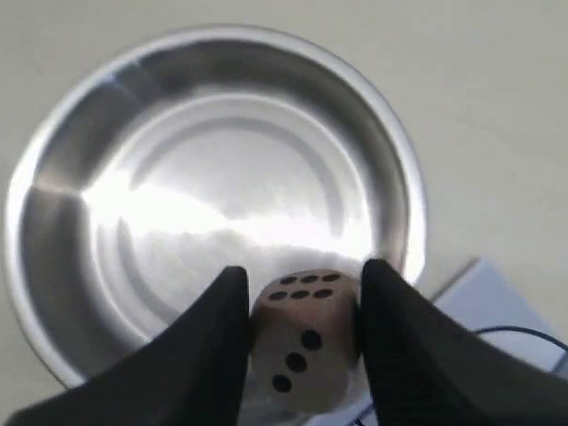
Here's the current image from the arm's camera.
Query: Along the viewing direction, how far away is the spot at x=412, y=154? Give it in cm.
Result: I'd say 19.9 cm.
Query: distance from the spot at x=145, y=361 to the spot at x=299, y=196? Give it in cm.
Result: About 17.1 cm, straight-line.
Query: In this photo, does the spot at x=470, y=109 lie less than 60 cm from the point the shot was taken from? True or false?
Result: true
